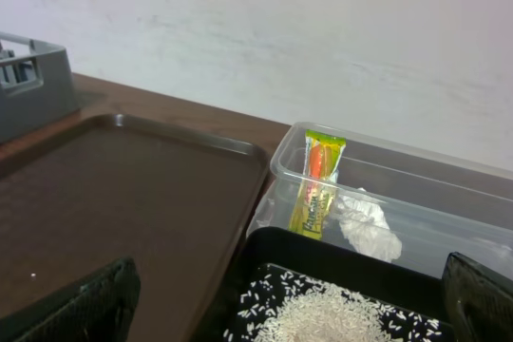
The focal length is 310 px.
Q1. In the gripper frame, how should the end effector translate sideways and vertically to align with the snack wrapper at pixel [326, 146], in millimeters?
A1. right 46 millimeters, down 50 millimeters

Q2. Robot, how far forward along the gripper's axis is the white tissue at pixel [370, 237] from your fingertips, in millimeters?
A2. approximately 197 millimeters

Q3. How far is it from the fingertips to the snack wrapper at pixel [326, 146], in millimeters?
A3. approximately 266 millimeters

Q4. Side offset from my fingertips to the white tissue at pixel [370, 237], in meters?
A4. right 0.090 meters

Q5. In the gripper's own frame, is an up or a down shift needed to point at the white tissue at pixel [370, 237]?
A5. down

